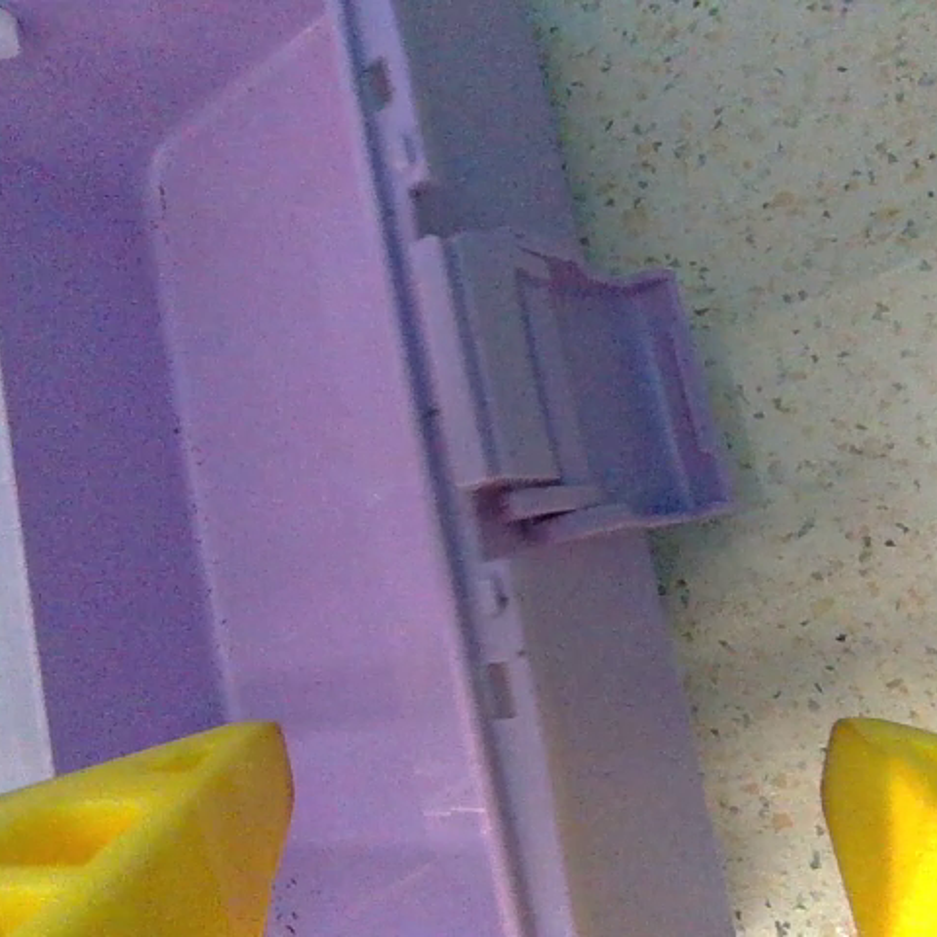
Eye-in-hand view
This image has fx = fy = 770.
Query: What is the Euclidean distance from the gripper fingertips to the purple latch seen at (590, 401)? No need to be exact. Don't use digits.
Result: three inches
